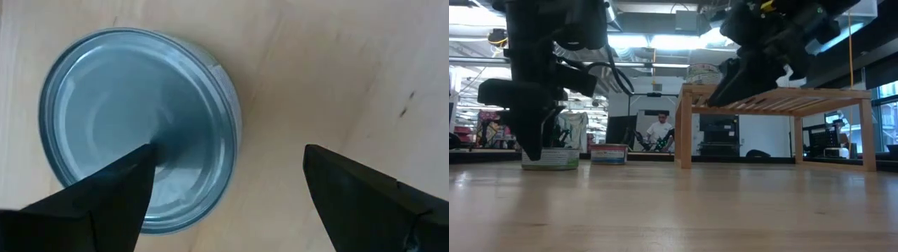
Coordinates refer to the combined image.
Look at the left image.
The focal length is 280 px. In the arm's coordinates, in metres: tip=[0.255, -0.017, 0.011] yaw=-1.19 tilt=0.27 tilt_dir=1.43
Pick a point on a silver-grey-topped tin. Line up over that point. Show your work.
Silver-grey-topped tin: at (139, 122)
Where the gripper would land: (221, 155)
Error right in the picture ≈ -0.029 m
Error up in the picture ≈ 0.015 m
Picture right, in the arm's axes = (cos(yaw), sin(yaw)) = (cos(-1.19), sin(-1.19)) = (0.372, -0.928)
Picture up, in the arm's axes = (-sin(yaw), cos(yaw)) = (0.928, 0.372)
Move = error right * picture right + error up * picture up = -0.029 * (0.372, -0.928) + 0.015 * (0.928, 0.372) = (0.003, 0.032) m
Target = tip + move = (0.255, -0.017) + (0.003, 0.032) = (0.258, 0.015) m
Length of the move = sqrt(0.003^2 + 0.032^2) = 0.032 m
Lined up to begin with (within 0.02 m)? 0.032 >= 0.02, so no
